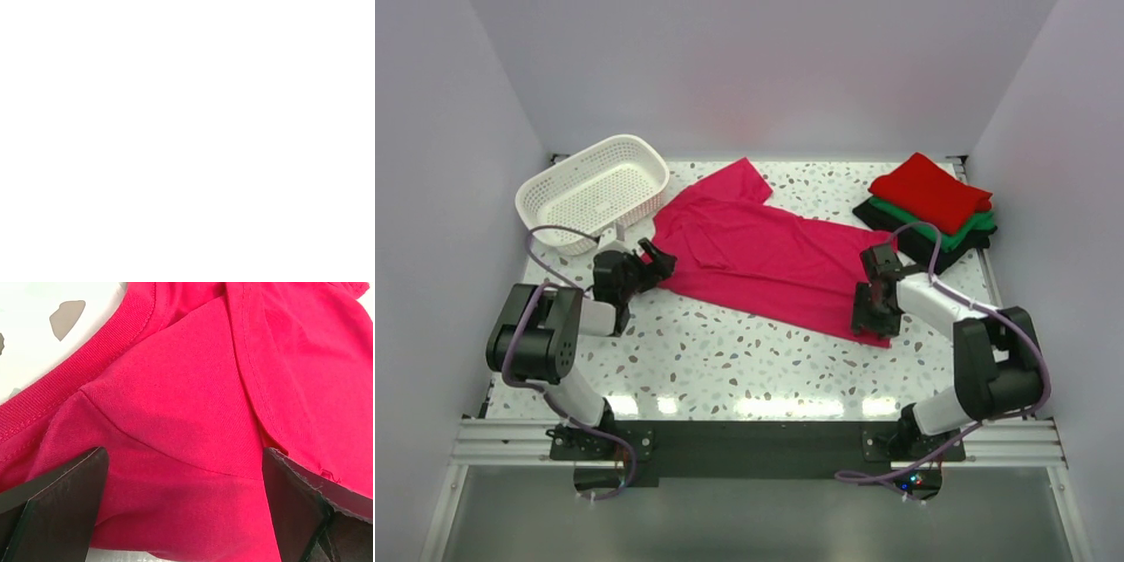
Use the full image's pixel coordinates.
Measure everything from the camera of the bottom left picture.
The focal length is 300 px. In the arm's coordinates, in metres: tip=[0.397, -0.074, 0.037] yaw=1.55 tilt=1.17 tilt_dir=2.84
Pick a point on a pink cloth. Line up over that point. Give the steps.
Pink cloth: pixel (179, 411)
Spot straight below the gripper: (165, 456)
Offset right in the picture: about 0.007 m
Offset up in the picture: about 0.026 m
Picture right, in the arm's axes = (cos(yaw), sin(yaw)) = (cos(1.55), sin(1.55)) = (0.021, 1.000)
Picture up, in the arm's axes = (-sin(yaw), cos(yaw)) = (-1.000, 0.021)
Move = offset right * picture right + offset up * picture up = 0.007 * (0.021, 1.000) + 0.026 * (-1.000, 0.021) = (-0.026, 0.008) m
New position = tip + move = (0.397, -0.074) + (-0.026, 0.008) = (0.371, -0.066) m
Length of the move = sqrt((-0.026)^2 + 0.008^2) = 0.027 m
Lined up already (within 0.02 m)? 0.027 >= 0.02, so no
